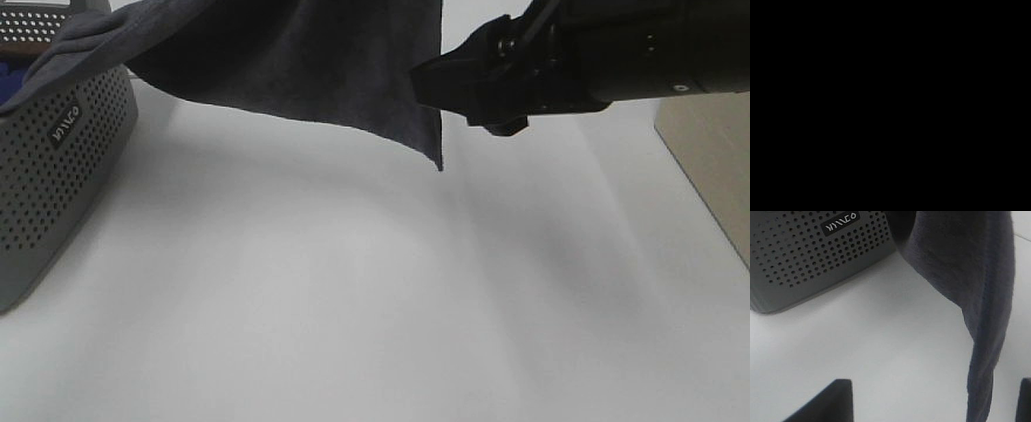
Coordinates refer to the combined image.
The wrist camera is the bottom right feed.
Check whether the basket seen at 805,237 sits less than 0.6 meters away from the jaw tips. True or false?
true
